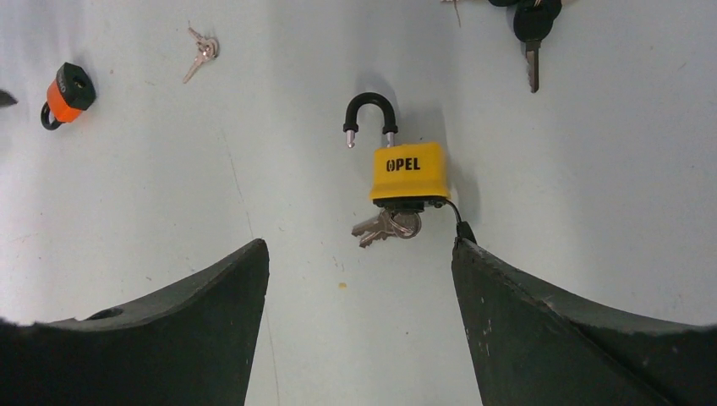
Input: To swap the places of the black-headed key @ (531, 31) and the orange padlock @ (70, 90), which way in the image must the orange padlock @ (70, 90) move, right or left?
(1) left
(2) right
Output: 2
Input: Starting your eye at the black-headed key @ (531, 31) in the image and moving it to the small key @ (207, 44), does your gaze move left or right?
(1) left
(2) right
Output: 1
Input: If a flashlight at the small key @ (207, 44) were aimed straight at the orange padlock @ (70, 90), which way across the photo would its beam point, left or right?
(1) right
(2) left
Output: 2
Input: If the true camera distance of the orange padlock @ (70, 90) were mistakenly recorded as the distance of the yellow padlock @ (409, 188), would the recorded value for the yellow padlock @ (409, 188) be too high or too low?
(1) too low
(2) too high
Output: 2
